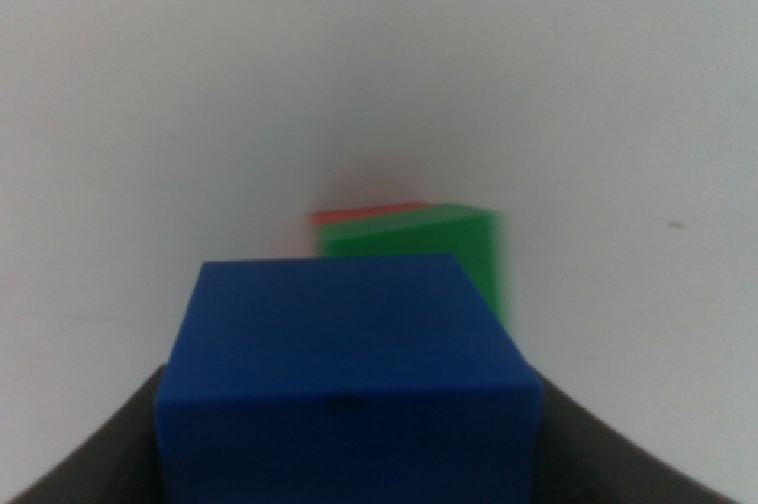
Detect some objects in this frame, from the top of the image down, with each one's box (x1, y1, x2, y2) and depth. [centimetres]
1. red block: [309, 201, 430, 226], 27.5 cm
2. green block: [315, 204, 506, 323], 19.3 cm

